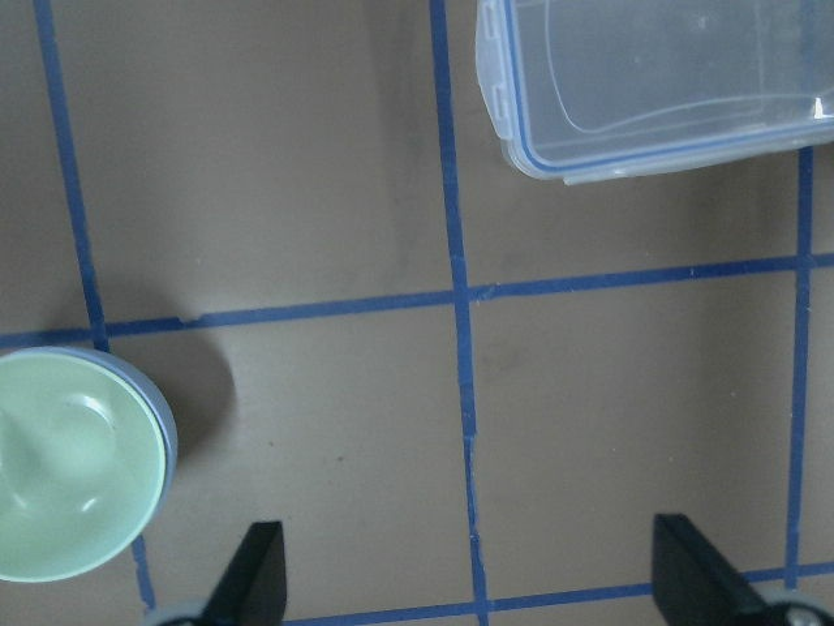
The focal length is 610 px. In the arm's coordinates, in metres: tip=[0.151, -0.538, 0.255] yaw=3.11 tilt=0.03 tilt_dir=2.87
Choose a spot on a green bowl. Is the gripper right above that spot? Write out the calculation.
Green bowl: pixel (82, 437)
Spot straight below the gripper: (425, 351)
Gap right in the image ~ -0.237 m
Gap up in the image ~ -0.053 m
Image right, in the arm's axes = (cos(yaw), sin(yaw)) = (cos(3.11), sin(3.11)) = (-1.000, 0.032)
Image up, in the arm's axes = (-sin(yaw), cos(yaw)) = (-0.032, -1.000)
Move = gap right * image right + gap up * image up = -0.237 * (-1.000, 0.032) + (-0.053) * (-0.032, -1.000) = (0.239, 0.045) m
Target = tip + move = (0.151, -0.538) + (0.239, 0.045) = (0.390, -0.493) m
Distance to move = sqrt(0.239**2 + 0.045**2) = 0.243 m
Lined up (within 0.02 m)? 0.243 >= 0.02, so no
